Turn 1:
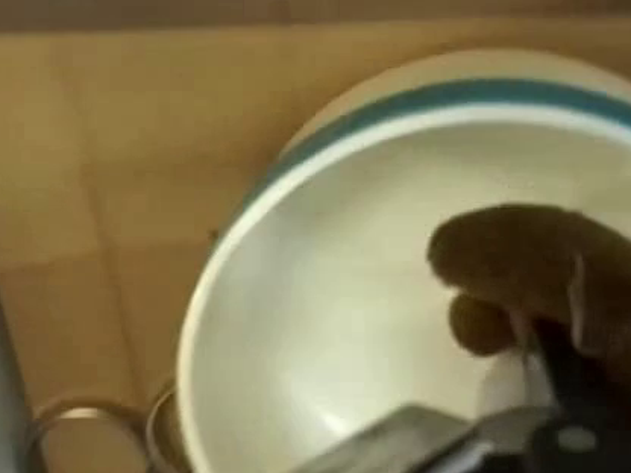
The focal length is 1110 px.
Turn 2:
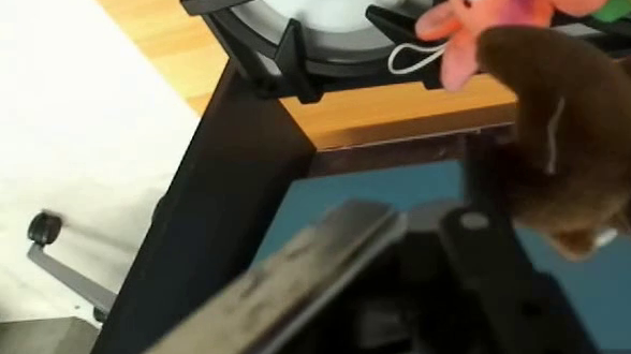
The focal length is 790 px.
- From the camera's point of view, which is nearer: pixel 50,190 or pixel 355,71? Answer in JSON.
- {"estimate": "pixel 355,71"}
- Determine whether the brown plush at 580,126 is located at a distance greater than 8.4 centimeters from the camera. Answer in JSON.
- {"estimate": true}
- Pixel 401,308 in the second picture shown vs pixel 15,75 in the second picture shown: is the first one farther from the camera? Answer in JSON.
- {"estimate": false}
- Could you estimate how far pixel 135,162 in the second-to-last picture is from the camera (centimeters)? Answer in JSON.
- {"estimate_cm": 27.2}
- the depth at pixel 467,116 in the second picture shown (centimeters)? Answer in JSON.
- {"estimate_cm": 40.3}
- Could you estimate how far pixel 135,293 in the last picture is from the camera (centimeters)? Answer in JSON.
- {"estimate_cm": 35.9}
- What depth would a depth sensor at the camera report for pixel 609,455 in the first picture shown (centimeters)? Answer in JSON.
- {"estimate_cm": 11.6}
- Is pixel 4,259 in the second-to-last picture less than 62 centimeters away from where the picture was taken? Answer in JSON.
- {"estimate": true}
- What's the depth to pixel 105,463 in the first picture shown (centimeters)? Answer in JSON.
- {"estimate_cm": 30.4}
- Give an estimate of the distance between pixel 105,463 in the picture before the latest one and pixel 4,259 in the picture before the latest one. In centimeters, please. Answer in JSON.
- {"estimate_cm": 6.1}
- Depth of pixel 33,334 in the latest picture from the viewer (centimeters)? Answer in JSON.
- {"estimate_cm": 252.2}
